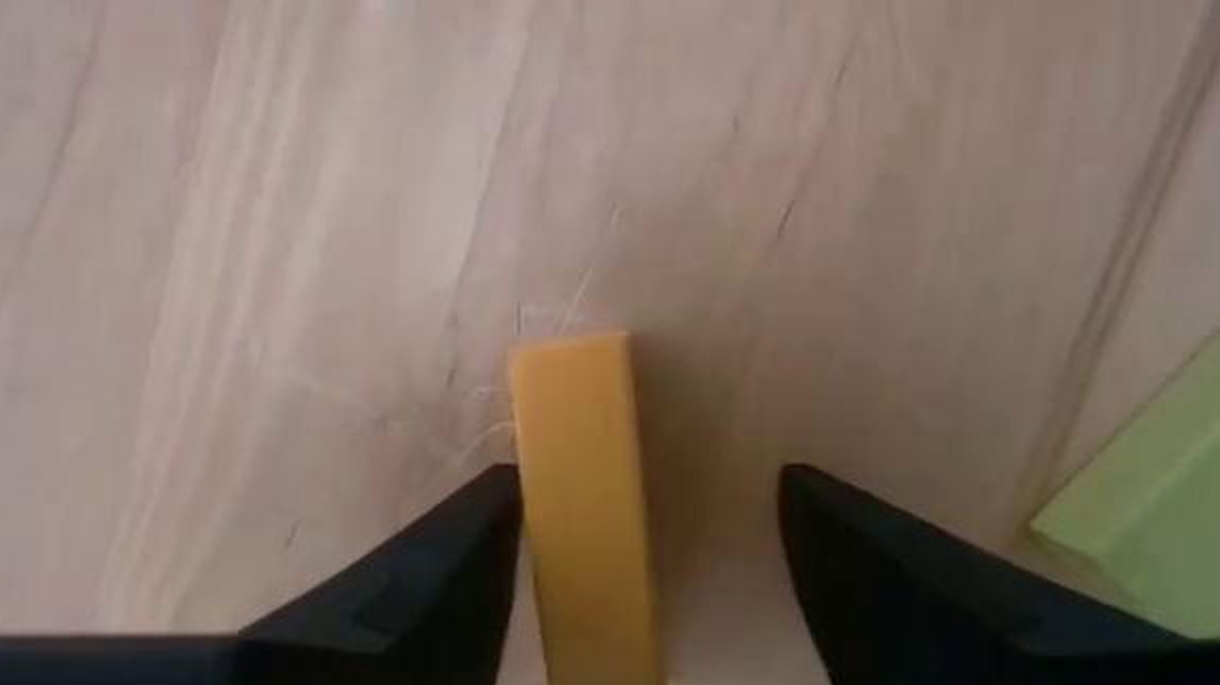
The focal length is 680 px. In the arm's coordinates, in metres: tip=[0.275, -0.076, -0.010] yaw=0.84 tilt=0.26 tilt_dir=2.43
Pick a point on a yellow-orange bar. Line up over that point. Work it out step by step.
Yellow-orange bar: pixel (586, 549)
Spot straight below the gripper: (643, 502)
Offset right in the picture ≈ -0.008 m
Offset up in the picture ≈ 0.000 m
Picture right, in the arm's axes = (cos(yaw), sin(yaw)) = (cos(0.84), sin(0.84)) = (0.667, 0.745)
Picture up, in the arm's axes = (-sin(yaw), cos(yaw)) = (-0.745, 0.667)
Move = offset right × picture right + offset up × picture up = -0.008 × (0.667, 0.745) + 0.000 × (-0.745, 0.667) = (-0.005, -0.006) m
New position = tip + move = (0.275, -0.076) + (-0.005, -0.006) = (0.270, -0.082) m
Length of the move = √((-0.005)² + (-0.006)²) = 0.008 m
Already lined up (within 0.02 m)? 0.008 < 0.02, so yes
